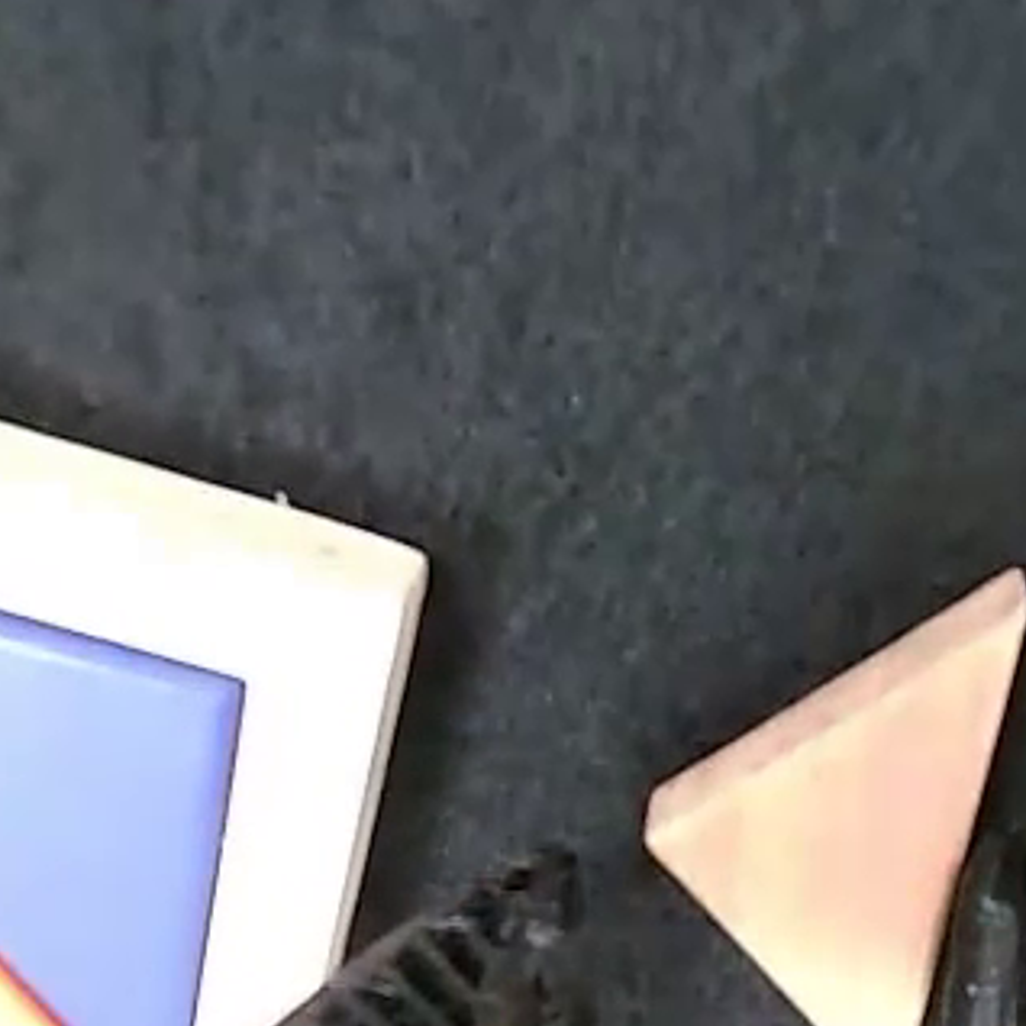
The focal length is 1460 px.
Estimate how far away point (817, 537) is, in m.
0.111
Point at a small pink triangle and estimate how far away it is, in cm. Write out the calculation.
Position in the image: (853, 821)
Edge pixels: (691, 768), (965, 841)
Span in pixels = sqrt((965 - 691)**2 + (841 - 768)**2) = 284 px
Real span ~ 2.3 cm
Distance from the camera = focal length * real span / span in pixels = 1460 * 2.3 / 284 = 11.8 cm
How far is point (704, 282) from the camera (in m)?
0.102
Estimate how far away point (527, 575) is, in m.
0.113
